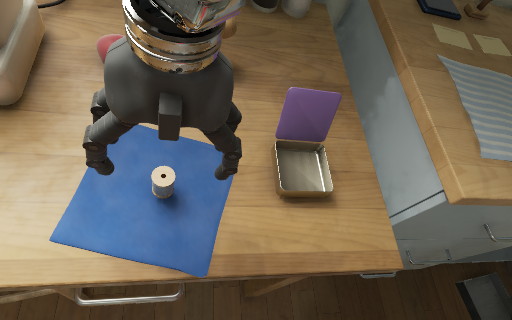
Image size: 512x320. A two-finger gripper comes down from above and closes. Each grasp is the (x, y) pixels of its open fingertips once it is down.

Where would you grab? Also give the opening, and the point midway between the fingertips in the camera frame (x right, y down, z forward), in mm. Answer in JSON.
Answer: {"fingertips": [[309, 158], [332, 157]], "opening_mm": 46, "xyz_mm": [113, -3, 534]}

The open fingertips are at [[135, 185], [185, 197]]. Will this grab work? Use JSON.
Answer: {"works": true}

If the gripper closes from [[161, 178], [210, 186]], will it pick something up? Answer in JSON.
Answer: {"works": false, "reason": "finger_hits_object"}

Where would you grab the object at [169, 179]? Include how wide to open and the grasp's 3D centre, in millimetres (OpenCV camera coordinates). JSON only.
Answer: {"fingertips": [[143, 185], [181, 185]], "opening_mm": 51, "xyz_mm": [-129, 36, 424]}

